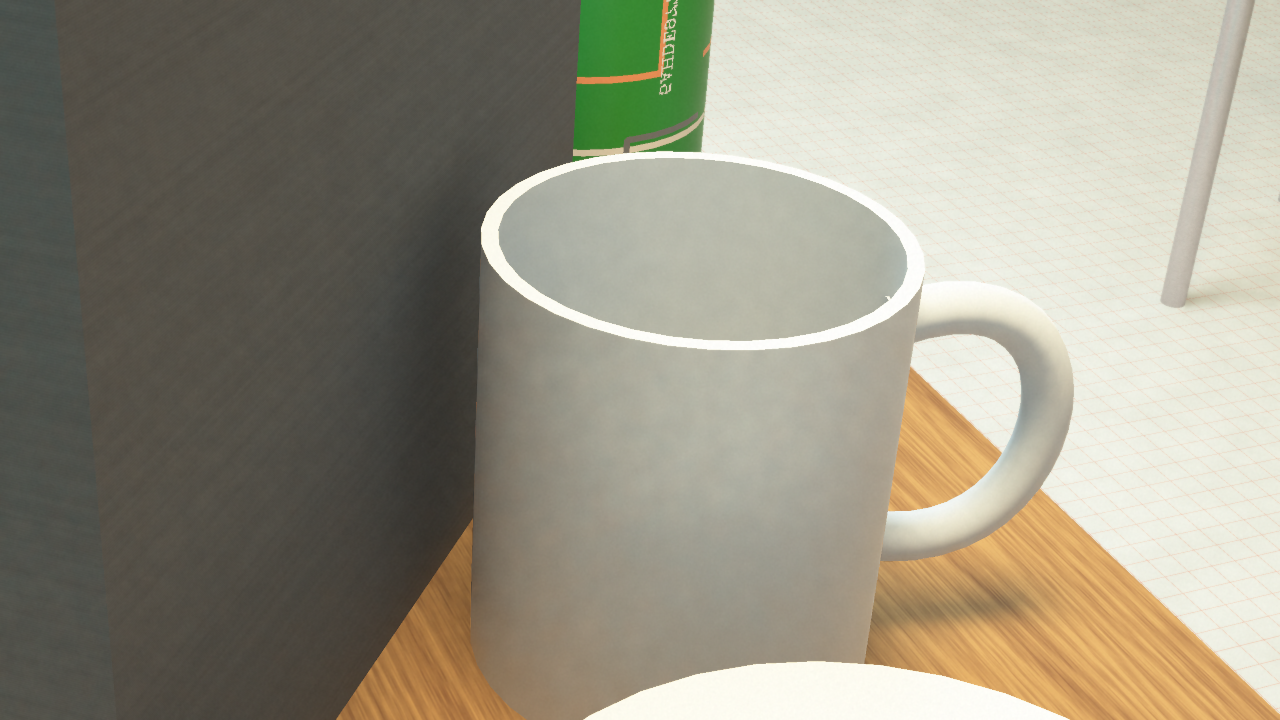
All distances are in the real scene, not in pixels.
The distance from the spot at pixel (x=887, y=159) to the spot at pixel (x=731, y=54) is 400 millimetres.
The real-world distance between the mug at pixel (x=710, y=447) and the spot at pixel (x=607, y=13) is approximately 179 millimetres.
Along the camera's viewing axis, the spot at pixel (x=552, y=50) is 403 millimetres out.
The distance between the lens and the mug at pixel (x=710, y=447) is 317 millimetres.
Between the spot at pixel (x=607, y=13) and the spot at pixel (x=334, y=253), the greater distance from the camera belongs to the spot at pixel (x=607, y=13).
The depth of the spot at pixel (x=887, y=159) is 2529 millimetres.
From the viewpoint of this photo, the spot at pixel (x=883, y=569) is 408 millimetres away.
Going straight from the spot at pixel (x=552, y=50) to the spot at pixel (x=883, y=569) covers 129 millimetres.
